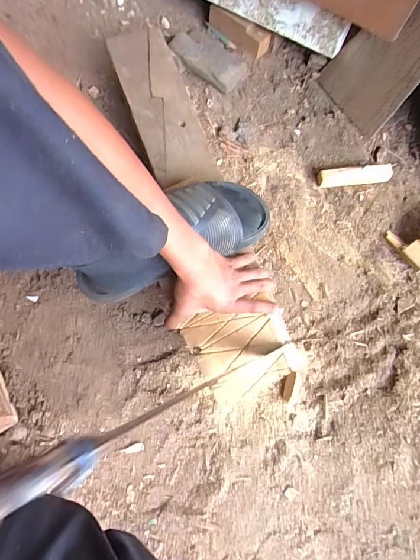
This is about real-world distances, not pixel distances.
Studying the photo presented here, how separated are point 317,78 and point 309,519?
776 millimetres

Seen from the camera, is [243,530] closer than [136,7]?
Yes

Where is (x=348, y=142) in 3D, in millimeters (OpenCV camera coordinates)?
(259, -258, 664)

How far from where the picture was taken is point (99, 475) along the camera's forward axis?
0.49 m

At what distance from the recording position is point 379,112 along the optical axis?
0.65 meters

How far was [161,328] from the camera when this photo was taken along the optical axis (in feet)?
1.84

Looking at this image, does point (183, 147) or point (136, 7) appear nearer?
point (183, 147)

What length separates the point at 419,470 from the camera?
50.3 centimetres

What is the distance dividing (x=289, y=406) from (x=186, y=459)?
0.549ft

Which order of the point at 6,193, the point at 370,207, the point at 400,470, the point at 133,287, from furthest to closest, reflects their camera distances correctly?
1. the point at 370,207
2. the point at 400,470
3. the point at 133,287
4. the point at 6,193

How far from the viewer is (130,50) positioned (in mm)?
627

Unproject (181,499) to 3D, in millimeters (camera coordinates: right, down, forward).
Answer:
(-39, 302, 486)

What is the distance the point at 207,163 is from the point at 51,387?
41.7 centimetres

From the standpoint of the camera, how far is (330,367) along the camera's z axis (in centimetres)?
54.7

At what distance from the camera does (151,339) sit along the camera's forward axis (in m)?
0.56

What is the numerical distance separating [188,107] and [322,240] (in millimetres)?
318

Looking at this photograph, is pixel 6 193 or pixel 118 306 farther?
pixel 118 306

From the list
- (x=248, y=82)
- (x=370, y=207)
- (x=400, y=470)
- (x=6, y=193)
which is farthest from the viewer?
(x=248, y=82)

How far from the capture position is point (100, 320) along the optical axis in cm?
56.5

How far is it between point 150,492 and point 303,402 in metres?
0.25

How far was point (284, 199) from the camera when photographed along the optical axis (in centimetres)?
63.3

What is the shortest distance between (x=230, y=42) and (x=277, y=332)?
61.0 cm

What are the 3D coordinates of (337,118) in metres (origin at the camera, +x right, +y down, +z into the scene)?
(0.247, -0.312, 0.685)
